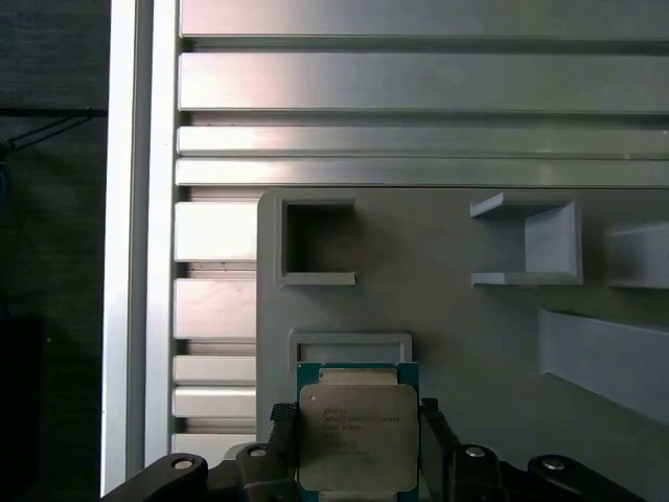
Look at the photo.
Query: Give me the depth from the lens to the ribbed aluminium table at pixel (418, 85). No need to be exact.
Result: 0.22 m
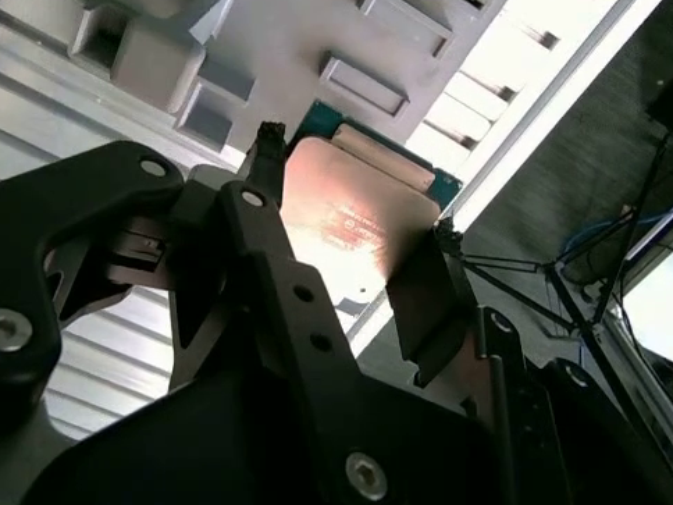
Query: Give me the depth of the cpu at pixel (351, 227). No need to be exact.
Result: 0.15 m
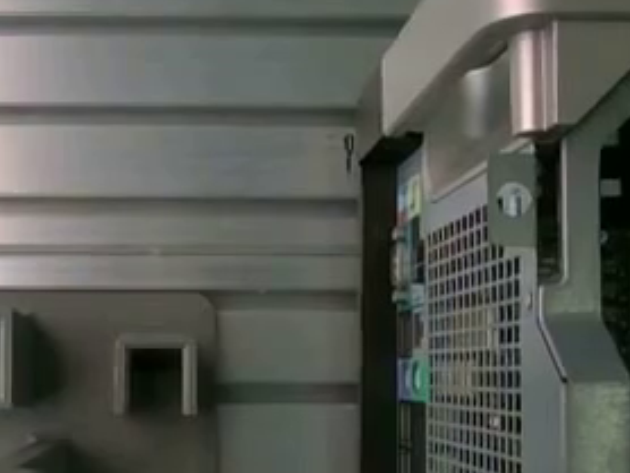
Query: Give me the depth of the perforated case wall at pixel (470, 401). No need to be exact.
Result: 0.29 m
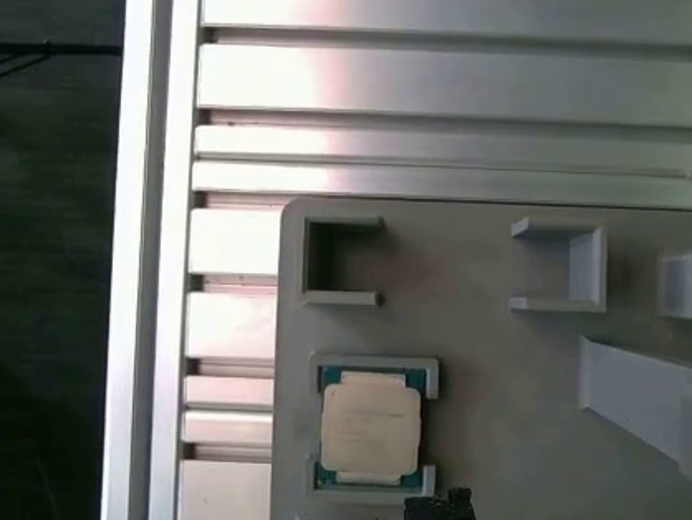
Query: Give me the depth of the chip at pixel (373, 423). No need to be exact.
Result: 0.29 m
